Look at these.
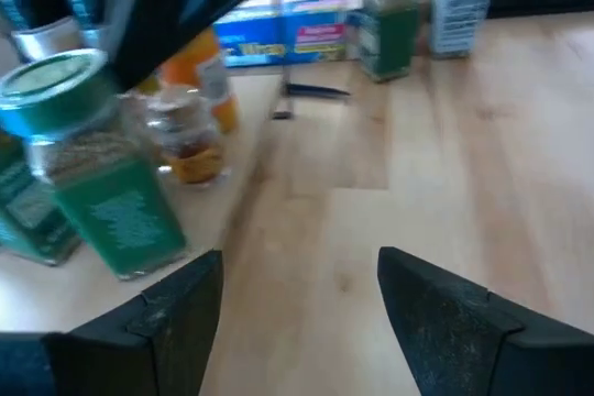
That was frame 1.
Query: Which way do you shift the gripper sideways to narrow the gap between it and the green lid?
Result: left
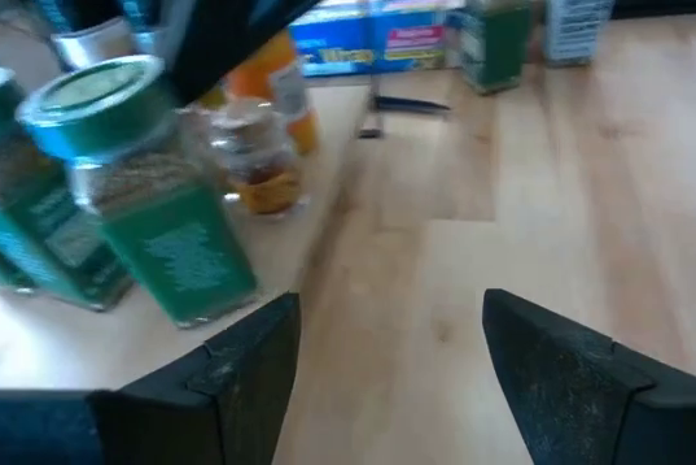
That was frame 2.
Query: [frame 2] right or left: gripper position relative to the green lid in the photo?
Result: right
